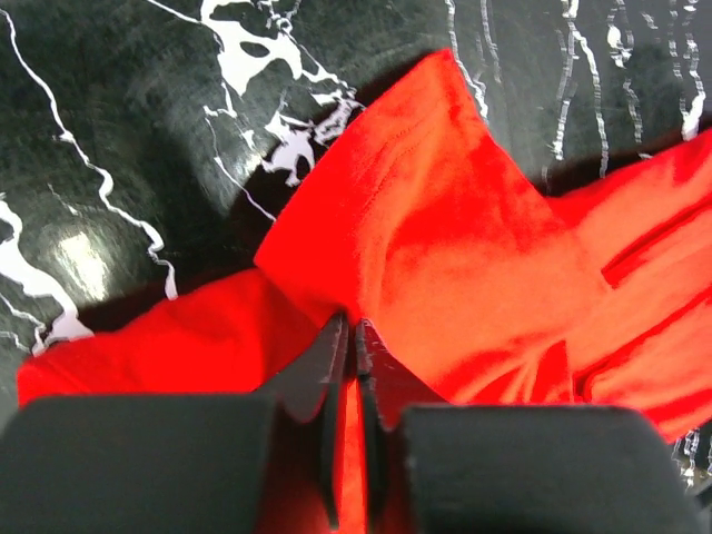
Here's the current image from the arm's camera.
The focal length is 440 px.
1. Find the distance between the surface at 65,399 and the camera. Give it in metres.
About 0.034 metres.
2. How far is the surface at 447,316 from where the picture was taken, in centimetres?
About 18.4 centimetres.
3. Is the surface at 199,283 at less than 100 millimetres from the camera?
No.
